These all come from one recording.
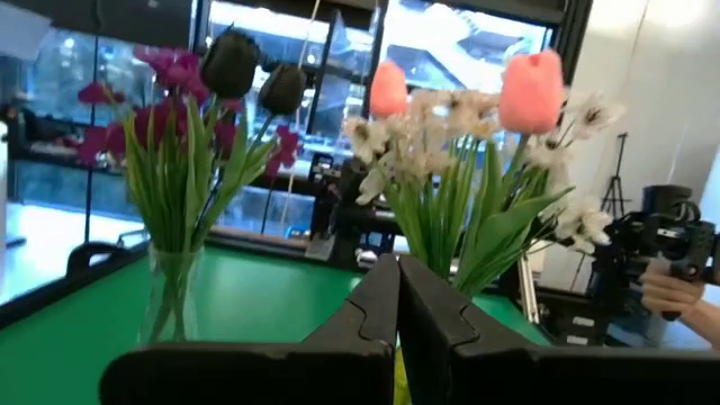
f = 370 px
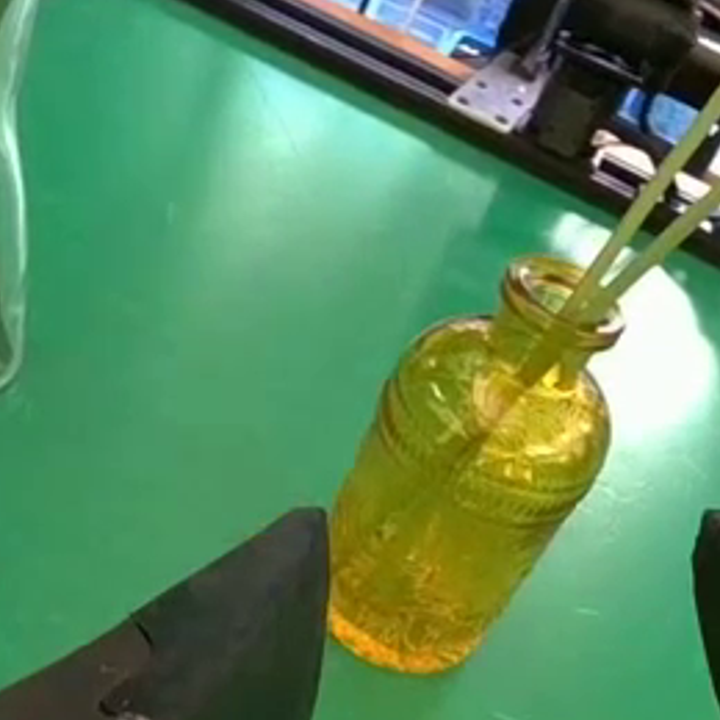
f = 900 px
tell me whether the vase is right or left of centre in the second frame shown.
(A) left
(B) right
(B) right
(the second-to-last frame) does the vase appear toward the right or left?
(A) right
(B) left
(B) left
